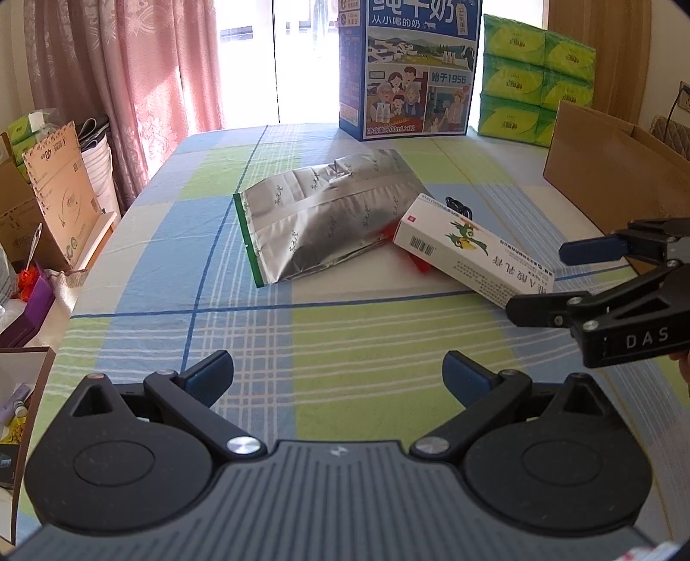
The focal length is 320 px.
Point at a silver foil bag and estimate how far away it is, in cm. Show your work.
Pixel: (305, 221)
Edge pixels: (319, 166), (347, 259)
Apparent span = √((347 − 319)² + (259 − 166)²) = 97 px
Physical span ≈ 7.8 cm
Distance = focal length × physical span / apparent span = 320 × 7.8 / 97 = 25.7 cm
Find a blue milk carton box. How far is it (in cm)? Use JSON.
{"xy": [408, 55], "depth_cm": 39.6}
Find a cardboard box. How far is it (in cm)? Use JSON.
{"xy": [437, 234], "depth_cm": 21.5}
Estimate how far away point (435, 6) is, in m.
0.347
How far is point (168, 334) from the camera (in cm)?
20.1
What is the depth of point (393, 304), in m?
0.227
